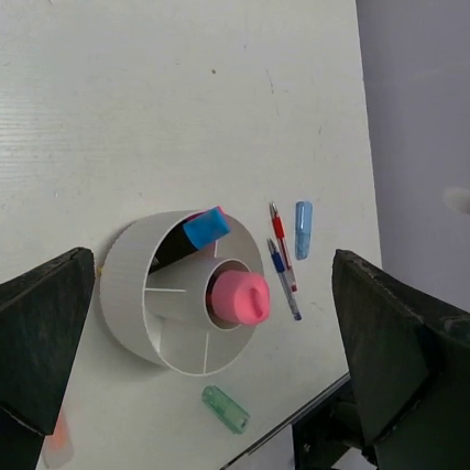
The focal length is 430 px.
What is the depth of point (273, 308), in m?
0.60
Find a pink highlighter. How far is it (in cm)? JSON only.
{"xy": [238, 299], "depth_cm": 33.8}
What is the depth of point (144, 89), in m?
0.46
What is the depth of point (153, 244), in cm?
35.5
